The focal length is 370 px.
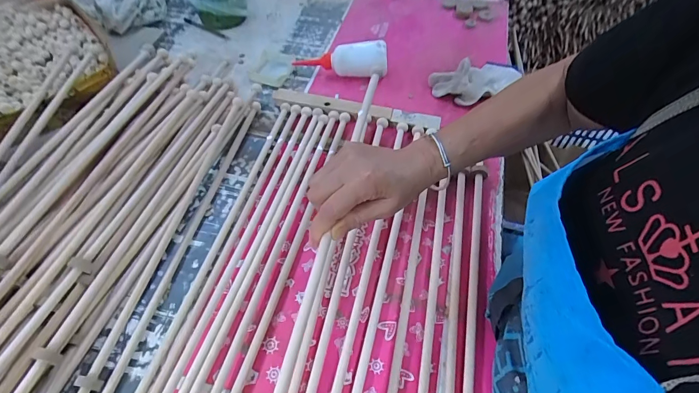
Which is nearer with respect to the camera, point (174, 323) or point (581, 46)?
point (174, 323)

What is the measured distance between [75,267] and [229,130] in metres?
0.292

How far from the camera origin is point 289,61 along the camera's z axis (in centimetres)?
74.3

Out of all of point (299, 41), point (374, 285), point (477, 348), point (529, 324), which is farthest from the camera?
point (299, 41)

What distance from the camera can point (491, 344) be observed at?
418 mm

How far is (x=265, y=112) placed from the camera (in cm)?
65.2

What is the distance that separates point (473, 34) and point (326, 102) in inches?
14.70

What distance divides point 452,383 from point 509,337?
0.264 feet

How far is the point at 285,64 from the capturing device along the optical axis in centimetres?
74.7

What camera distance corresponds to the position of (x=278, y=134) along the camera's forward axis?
2.028 feet

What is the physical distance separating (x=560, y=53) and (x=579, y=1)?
190 millimetres

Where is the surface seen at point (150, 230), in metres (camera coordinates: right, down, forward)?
(-0.266, 0.046, 0.500)

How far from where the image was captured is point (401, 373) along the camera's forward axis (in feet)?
1.321

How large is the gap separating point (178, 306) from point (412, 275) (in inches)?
11.44

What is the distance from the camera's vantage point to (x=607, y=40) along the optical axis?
0.353 meters

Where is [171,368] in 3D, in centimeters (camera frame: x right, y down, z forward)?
(-19.5, 18.8, 41.0)

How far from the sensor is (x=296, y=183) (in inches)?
22.11

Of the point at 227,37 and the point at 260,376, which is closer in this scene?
the point at 260,376

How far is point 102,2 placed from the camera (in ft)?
2.604

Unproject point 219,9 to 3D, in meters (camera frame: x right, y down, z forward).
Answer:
(-0.271, -0.389, 0.780)

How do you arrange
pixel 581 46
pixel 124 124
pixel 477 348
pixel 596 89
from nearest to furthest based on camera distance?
pixel 596 89
pixel 477 348
pixel 124 124
pixel 581 46

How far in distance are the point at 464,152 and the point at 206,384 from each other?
37.0 cm
